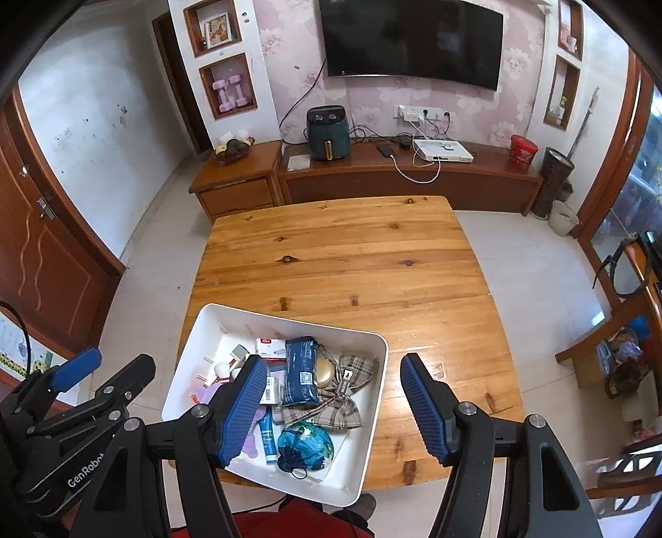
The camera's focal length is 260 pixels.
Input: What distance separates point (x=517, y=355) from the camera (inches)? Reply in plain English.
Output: Point (x=517, y=355) appears at a camera distance of 36.9 inches.
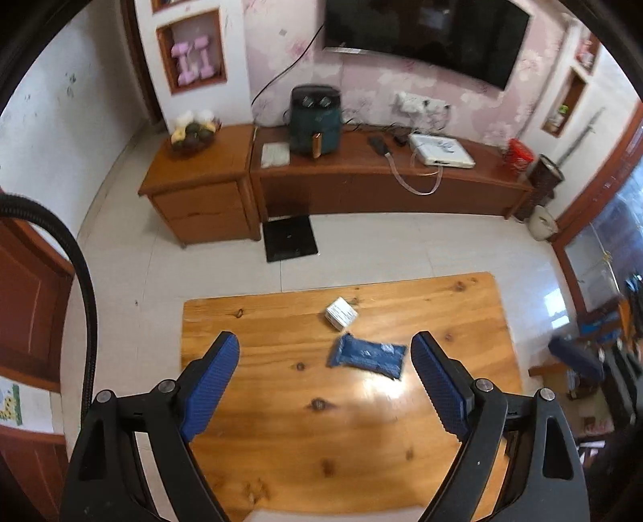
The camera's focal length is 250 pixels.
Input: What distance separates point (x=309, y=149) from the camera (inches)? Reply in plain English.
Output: Point (x=309, y=149) appears at a camera distance of 38.2 inches.
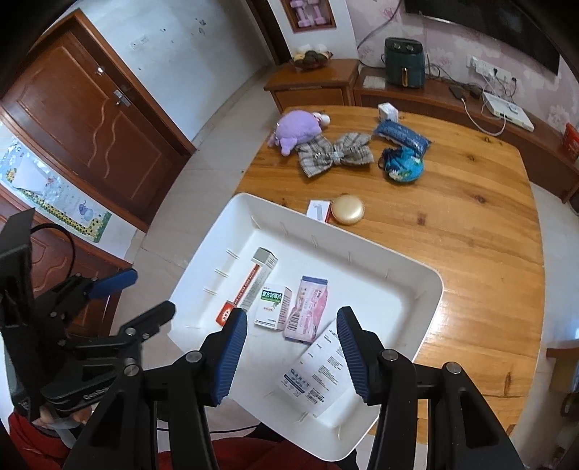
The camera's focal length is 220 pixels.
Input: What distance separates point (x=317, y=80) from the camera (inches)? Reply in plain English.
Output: Point (x=317, y=80) appears at a camera distance of 36.8 inches.
